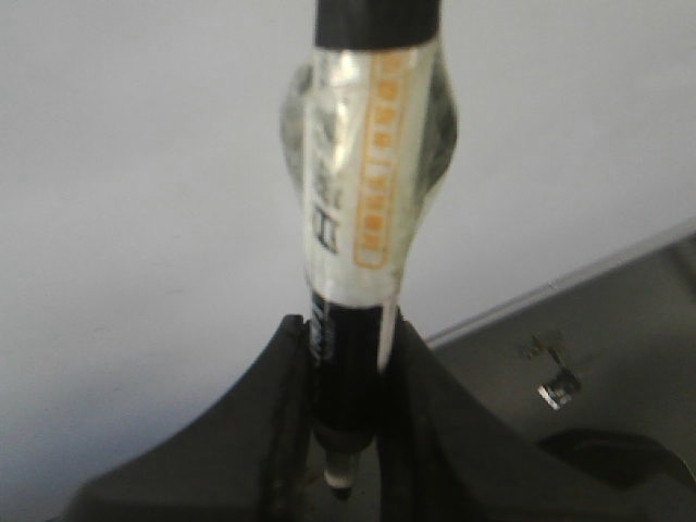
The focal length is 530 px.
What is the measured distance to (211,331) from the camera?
0.342 metres

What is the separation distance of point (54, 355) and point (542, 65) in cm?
32.5

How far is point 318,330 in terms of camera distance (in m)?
0.100

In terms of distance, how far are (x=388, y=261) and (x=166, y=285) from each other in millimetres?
246

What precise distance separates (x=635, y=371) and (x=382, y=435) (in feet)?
3.913

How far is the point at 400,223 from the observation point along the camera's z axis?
0.087m

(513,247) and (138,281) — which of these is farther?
(513,247)

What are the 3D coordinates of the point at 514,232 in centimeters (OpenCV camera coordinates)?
(12.1, -0.3, 39.0)

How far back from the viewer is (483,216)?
1.205ft

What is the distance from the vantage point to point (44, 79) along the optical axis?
0.734 feet

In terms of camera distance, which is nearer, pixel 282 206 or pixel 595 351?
pixel 282 206

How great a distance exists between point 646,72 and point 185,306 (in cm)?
31.9

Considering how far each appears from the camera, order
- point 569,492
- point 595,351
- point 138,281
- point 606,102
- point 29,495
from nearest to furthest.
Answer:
1. point 569,492
2. point 138,281
3. point 606,102
4. point 29,495
5. point 595,351

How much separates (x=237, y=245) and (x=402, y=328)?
21.2 cm

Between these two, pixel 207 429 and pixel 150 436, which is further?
pixel 150 436

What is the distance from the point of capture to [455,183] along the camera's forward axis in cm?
34.0

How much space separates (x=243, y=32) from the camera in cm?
24.0

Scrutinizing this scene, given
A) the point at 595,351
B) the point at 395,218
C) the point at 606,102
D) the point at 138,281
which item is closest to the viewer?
the point at 395,218

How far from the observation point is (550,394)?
1.105 m

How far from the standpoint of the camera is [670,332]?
45.19 inches

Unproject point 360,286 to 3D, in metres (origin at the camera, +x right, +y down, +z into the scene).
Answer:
(0.002, 0.009, 0.091)

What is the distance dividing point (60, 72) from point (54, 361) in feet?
0.570

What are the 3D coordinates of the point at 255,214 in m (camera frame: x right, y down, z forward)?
(-0.053, -0.012, 0.301)
